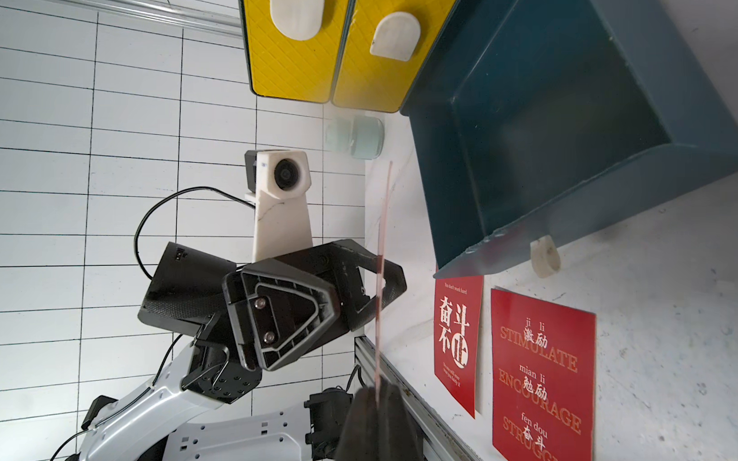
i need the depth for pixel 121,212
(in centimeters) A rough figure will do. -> 68cm.
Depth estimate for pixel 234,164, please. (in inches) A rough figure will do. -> 30in.
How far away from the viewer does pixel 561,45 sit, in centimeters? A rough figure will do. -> 22cm.
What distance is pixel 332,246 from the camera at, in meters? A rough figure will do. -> 0.24m.
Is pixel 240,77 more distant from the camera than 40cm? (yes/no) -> Yes.
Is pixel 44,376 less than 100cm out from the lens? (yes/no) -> Yes.
